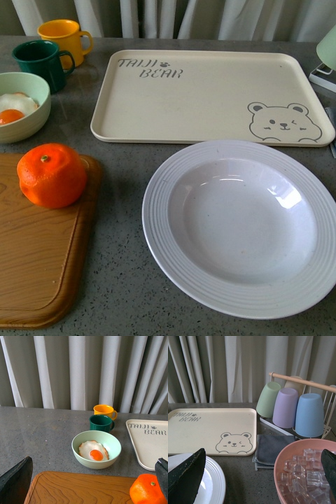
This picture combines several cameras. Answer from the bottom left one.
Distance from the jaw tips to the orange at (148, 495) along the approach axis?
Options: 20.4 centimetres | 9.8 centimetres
9.8 centimetres
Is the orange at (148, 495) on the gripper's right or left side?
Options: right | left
right
